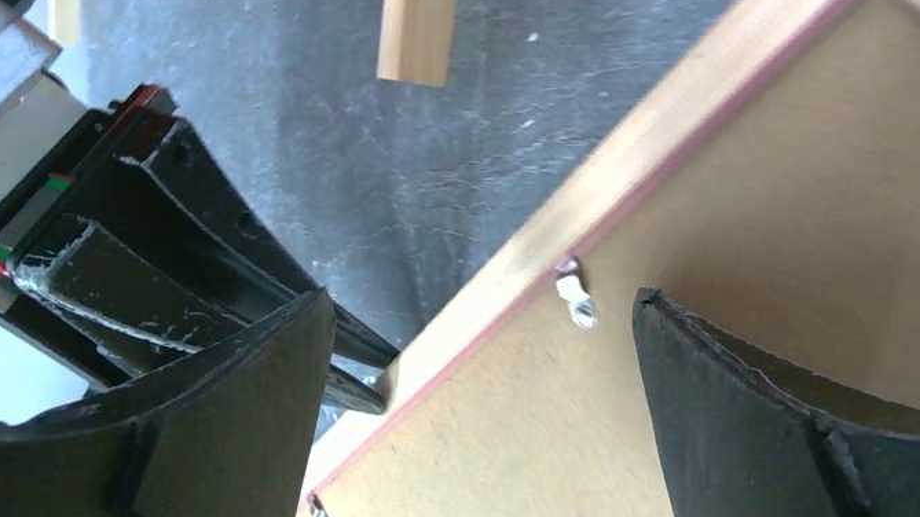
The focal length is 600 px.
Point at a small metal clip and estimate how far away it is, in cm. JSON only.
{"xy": [570, 285], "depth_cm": 17.4}
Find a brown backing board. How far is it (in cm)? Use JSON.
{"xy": [857, 227], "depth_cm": 12.9}
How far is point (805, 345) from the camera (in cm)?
13.5
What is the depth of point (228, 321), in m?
0.19
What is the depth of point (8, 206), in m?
0.15
